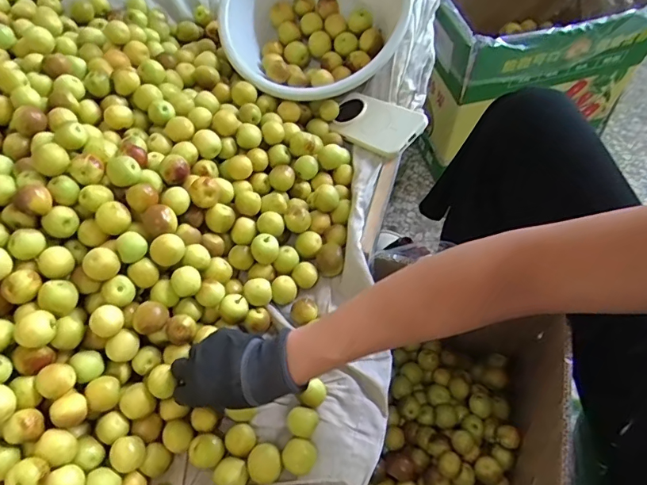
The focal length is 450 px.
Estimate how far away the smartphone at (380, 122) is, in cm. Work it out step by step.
Edge pixels: (339, 105), (423, 131)
True span parallel to the image plane ≈ 12.9 cm
Span in the image = √((423 - 339)² + (131 - 105)²) = 88 px
Distance = focal length × true span / span in the image = 450 × 12.9 / 88 = 66.0 cm
